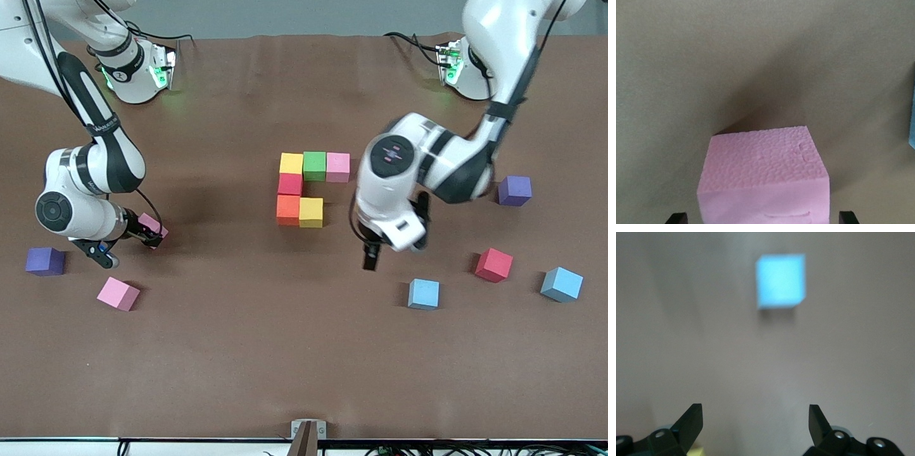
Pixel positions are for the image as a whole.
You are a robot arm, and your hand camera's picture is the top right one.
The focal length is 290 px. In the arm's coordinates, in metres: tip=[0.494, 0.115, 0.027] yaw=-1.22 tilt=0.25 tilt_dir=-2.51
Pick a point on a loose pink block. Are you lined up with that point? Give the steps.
Loose pink block: at (764, 210)
Where the gripper would land: (763, 219)
Error right in the image ≈ 0.000 m
Error up in the image ≈ 0.028 m
Image right, in the arm's axes = (cos(yaw), sin(yaw)) = (cos(-1.22), sin(-1.22)) = (0.344, -0.939)
Image up, in the arm's axes = (-sin(yaw), cos(yaw)) = (0.939, 0.344)
Move = error right · image right + error up · image up = 0.000 · (0.344, -0.939) + 0.028 · (0.939, 0.344) = (0.026, 0.010) m
Goal = tip + move = (0.494, 0.115) + (0.026, 0.010) = (0.520, 0.125) m
Distance to move = √(0.026² + 0.010²) = 0.028 m
Lined up (within 0.02 m)? 0.028 ≥ 0.02, so no
